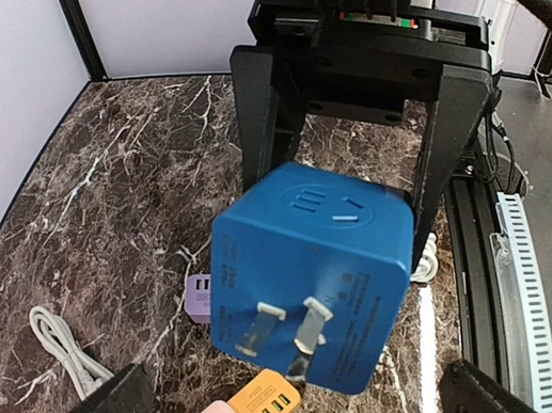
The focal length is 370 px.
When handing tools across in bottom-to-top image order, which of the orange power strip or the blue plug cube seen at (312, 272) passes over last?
the blue plug cube
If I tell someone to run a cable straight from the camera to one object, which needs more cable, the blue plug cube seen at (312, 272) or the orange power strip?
the orange power strip
